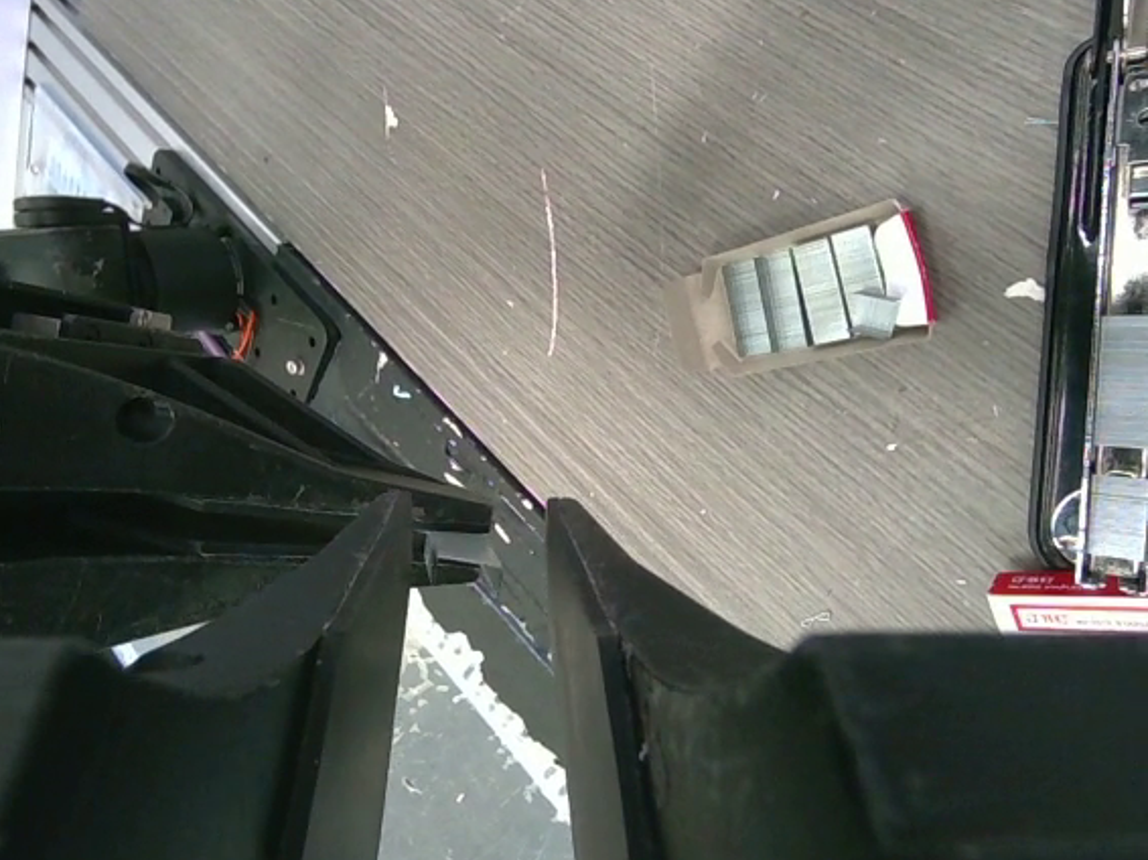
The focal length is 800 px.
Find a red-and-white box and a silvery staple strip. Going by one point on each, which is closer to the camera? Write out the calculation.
Red-and-white box: at (1047, 601), depth: about 22.7 cm
Silvery staple strip: at (816, 270), depth: about 26.6 cm
Compare the depths: 22.7 < 26.6
Answer: red-and-white box
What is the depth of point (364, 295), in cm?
42.7
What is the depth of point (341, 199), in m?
0.422
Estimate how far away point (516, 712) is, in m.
0.414
